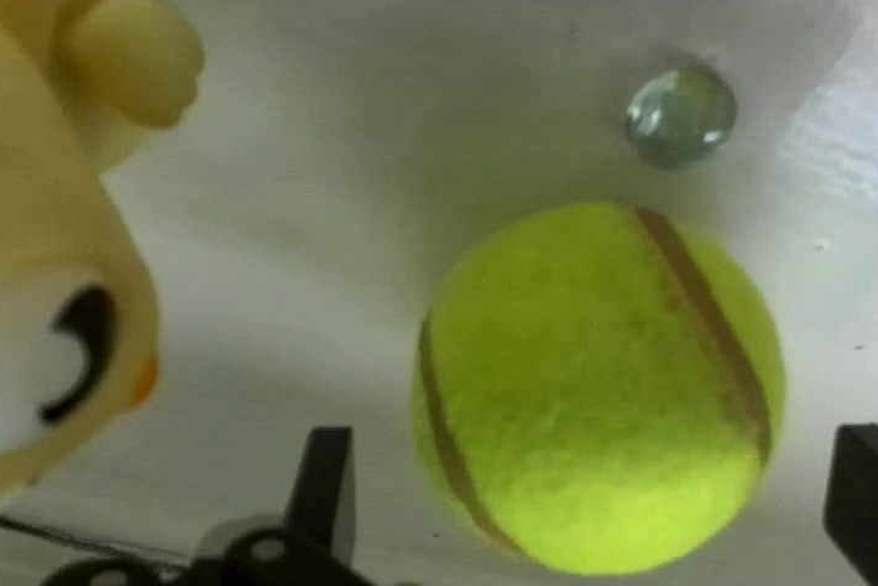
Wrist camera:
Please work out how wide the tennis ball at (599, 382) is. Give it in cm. Best guess: 5.6 centimeters.
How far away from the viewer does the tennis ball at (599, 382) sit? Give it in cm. Its depth is about 12.7 centimeters.
